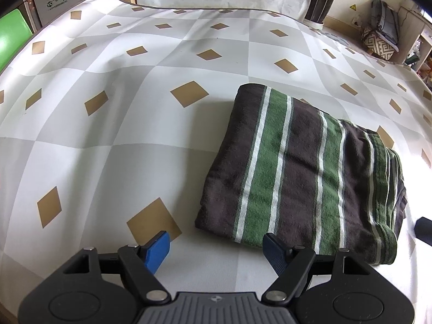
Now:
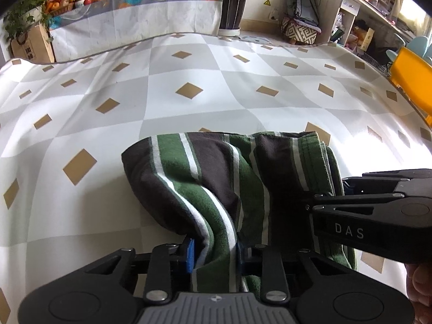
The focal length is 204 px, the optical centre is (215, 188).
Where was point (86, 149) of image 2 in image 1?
[197, 82]
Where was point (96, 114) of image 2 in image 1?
[197, 58]
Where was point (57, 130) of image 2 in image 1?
[156, 61]
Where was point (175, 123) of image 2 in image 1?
[278, 87]
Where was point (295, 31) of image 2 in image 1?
[374, 43]
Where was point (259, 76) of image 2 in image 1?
[342, 74]
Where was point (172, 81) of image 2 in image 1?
[270, 52]
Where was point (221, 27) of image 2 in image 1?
[306, 18]
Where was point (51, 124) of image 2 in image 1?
[147, 55]
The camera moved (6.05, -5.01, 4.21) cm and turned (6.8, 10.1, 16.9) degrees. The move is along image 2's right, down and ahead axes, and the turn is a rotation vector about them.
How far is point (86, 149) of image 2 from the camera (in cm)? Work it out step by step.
Same point in image 1: (197, 82)
Lens distortion: too large to triangulate
Depth by eye ≈ 23.4 cm
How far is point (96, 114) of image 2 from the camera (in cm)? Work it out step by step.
Same point in image 1: (197, 58)
Lens distortion: too large to triangulate
Depth by eye ≈ 32.7 cm
